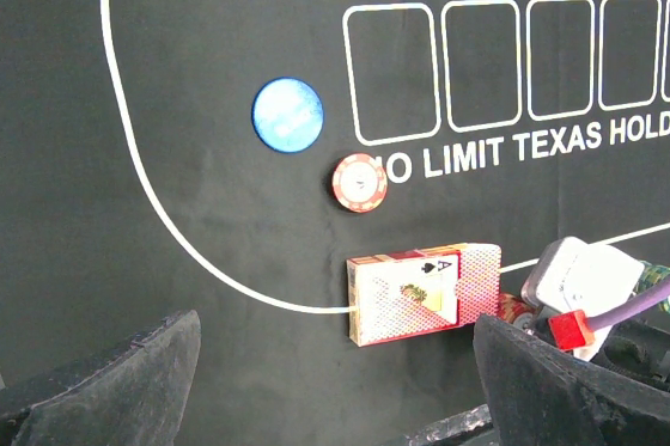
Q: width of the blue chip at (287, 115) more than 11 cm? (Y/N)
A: N
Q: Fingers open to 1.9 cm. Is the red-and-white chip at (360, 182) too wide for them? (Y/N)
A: Y
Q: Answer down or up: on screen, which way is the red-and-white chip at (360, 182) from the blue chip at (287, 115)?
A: down
